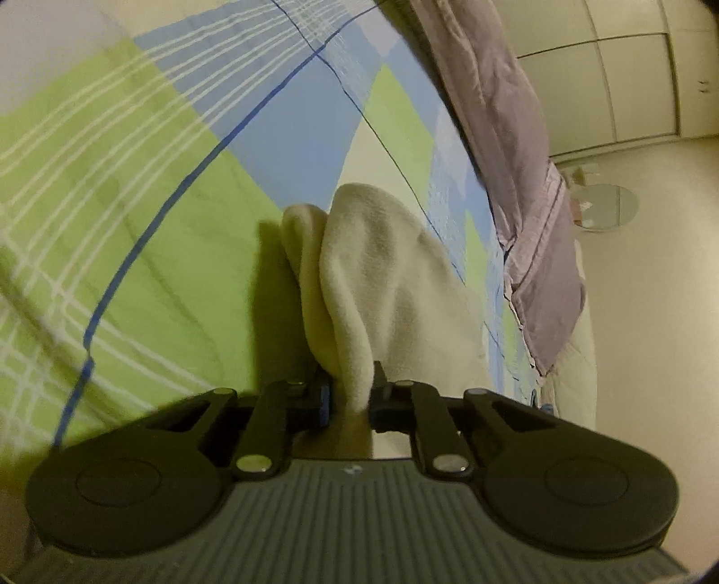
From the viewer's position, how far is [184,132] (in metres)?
0.121

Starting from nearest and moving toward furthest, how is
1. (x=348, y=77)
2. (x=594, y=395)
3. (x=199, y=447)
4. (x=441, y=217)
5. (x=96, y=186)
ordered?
(x=199, y=447) < (x=96, y=186) < (x=348, y=77) < (x=441, y=217) < (x=594, y=395)

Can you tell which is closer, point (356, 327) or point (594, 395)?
point (356, 327)

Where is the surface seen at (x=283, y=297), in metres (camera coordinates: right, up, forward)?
(-0.038, -0.005, 0.161)

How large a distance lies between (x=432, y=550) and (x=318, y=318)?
0.328 ft

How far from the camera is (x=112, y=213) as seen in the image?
90 millimetres

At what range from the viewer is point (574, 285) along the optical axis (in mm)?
1079

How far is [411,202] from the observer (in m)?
0.340

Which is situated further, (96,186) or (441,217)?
(441,217)

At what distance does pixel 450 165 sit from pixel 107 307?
0.519 meters

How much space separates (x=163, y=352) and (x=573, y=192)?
7.858 feet

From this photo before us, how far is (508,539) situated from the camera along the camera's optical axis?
38 mm

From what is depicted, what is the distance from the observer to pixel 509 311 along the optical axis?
0.764 metres

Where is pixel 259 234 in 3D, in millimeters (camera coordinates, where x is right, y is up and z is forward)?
(-48, 25, 155)

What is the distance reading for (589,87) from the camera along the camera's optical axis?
152.4 cm

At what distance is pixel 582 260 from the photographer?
1.614 meters

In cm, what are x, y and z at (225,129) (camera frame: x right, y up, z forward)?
(-6.6, 7.8, 14.2)

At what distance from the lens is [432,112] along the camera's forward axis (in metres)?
0.479

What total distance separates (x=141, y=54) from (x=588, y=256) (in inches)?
81.08

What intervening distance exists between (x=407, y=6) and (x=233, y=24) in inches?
16.91

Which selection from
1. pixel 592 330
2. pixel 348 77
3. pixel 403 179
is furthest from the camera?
pixel 592 330

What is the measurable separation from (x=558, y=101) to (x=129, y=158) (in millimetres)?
2465

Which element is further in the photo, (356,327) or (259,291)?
(259,291)
